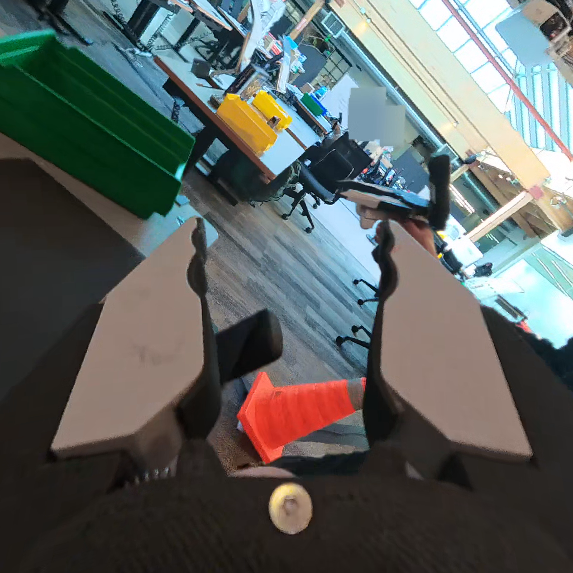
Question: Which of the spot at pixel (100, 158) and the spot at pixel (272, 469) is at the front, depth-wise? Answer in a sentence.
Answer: Of the spot at pixel (100, 158) and the spot at pixel (272, 469), nearest the camera position is the spot at pixel (272, 469).

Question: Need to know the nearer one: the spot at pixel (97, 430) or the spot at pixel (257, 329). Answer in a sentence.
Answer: Looking at the spot at pixel (97, 430) and the spot at pixel (257, 329), what sits nearer the lens is the spot at pixel (97, 430).

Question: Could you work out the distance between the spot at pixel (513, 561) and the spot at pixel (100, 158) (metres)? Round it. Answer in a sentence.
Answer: distance from the spot at pixel (513, 561) to the spot at pixel (100, 158) is roughly 0.61 metres

